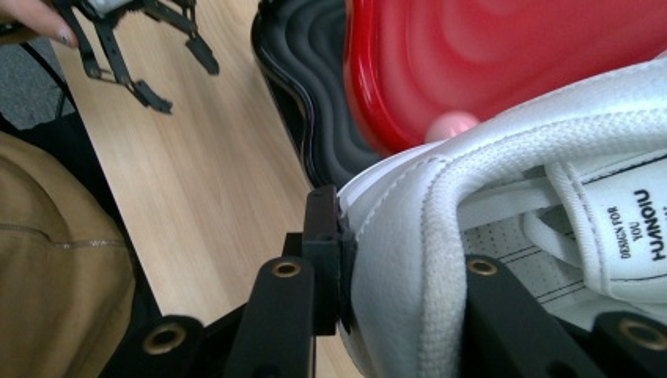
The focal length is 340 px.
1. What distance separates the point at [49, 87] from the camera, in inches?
roughly 42.4 inches
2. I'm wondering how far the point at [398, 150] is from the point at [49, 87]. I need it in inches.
roughly 52.1 inches
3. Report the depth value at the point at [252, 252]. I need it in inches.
roughly 18.6 inches
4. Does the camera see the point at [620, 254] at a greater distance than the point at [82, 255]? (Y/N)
N
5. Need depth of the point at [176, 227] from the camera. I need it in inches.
roughly 18.1 inches
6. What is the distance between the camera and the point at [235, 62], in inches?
roughly 20.0 inches
